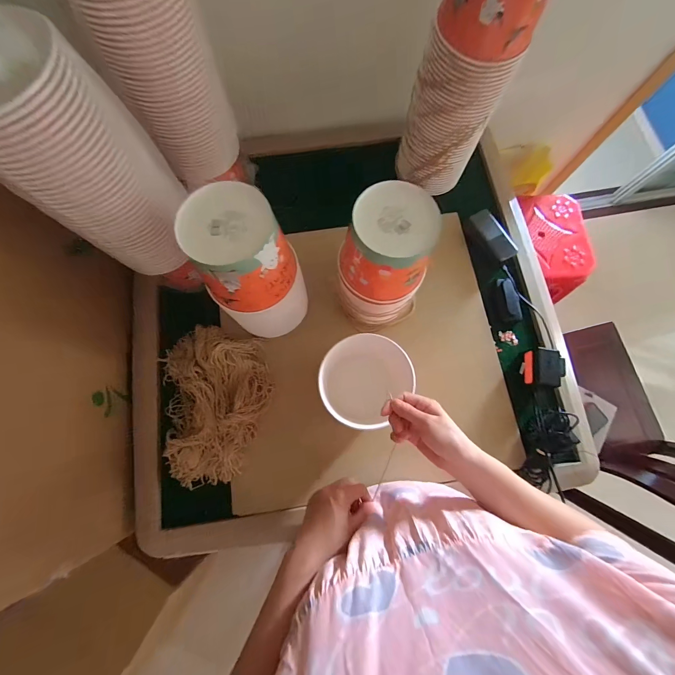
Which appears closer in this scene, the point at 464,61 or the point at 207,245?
the point at 207,245

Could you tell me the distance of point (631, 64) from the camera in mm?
820

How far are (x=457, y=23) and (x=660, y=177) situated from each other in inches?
88.52

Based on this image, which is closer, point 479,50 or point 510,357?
point 479,50

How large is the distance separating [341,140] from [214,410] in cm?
77.6

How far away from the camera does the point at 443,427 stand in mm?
373

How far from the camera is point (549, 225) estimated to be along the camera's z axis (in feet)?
3.03

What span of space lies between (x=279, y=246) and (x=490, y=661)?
459mm

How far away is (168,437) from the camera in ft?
1.95

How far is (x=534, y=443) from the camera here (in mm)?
596

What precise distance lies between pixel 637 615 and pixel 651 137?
2387 mm

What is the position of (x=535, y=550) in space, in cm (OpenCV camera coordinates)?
(18.7, 20.1, 28.6)

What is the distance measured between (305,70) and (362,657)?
3.461 feet

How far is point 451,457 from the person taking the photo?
370mm

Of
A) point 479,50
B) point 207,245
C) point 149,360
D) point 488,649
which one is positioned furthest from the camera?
point 149,360

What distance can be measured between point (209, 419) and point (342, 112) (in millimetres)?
829

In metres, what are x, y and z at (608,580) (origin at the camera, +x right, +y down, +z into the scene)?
(0.212, 0.191, 0.237)

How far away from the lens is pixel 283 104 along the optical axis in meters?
0.79

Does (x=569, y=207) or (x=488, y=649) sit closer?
(x=488, y=649)

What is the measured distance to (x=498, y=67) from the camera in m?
0.48

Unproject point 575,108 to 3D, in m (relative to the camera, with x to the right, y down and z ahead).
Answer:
(0.740, -0.710, 0.940)

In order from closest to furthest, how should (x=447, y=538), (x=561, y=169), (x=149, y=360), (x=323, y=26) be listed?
1. (x=447, y=538)
2. (x=149, y=360)
3. (x=323, y=26)
4. (x=561, y=169)

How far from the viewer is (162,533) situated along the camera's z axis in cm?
57.7
